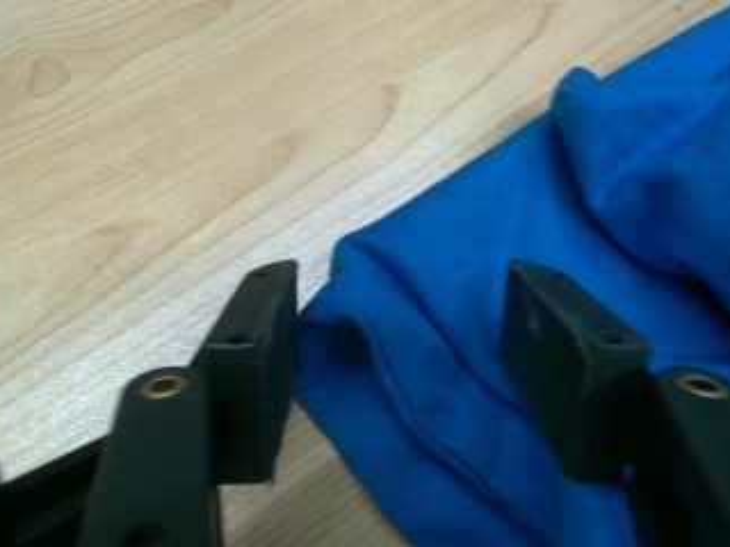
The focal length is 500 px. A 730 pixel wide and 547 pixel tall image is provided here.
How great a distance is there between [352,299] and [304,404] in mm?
21

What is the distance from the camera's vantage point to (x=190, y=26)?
14.8cm

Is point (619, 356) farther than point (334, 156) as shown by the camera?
No

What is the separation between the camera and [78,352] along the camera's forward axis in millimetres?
106

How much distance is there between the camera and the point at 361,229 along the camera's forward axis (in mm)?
120

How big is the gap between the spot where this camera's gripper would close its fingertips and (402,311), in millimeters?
18

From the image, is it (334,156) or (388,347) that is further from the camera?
(334,156)

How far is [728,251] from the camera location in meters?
0.11

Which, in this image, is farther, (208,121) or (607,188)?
(208,121)

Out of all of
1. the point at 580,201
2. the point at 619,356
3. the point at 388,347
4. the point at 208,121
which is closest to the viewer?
the point at 619,356

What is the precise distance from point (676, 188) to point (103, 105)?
14.2 cm

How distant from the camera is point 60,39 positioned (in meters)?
0.14

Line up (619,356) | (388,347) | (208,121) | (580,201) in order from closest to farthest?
(619,356) < (388,347) < (580,201) < (208,121)

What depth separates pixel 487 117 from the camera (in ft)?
0.46

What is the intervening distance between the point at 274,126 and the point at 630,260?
0.308ft

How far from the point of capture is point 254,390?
2.66 inches

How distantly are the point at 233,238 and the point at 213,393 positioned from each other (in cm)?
5.9

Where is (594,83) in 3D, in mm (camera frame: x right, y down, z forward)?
(56, -47, 122)

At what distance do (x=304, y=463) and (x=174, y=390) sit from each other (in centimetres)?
4.5

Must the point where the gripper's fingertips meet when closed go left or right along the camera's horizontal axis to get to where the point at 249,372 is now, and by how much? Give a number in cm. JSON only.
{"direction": "left", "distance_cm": 2.3}

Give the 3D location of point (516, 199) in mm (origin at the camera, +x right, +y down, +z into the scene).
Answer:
(34, -17, 112)

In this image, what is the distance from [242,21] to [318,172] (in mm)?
61

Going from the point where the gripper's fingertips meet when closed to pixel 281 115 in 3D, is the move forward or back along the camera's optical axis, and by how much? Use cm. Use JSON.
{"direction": "forward", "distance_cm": 2.3}

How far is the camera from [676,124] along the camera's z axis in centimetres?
10.5

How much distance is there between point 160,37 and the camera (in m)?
0.15

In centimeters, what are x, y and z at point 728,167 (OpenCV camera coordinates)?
(8.0, -2.3, 11.0)

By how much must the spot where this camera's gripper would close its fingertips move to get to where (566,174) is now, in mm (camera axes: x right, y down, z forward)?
(40, -31, 4)
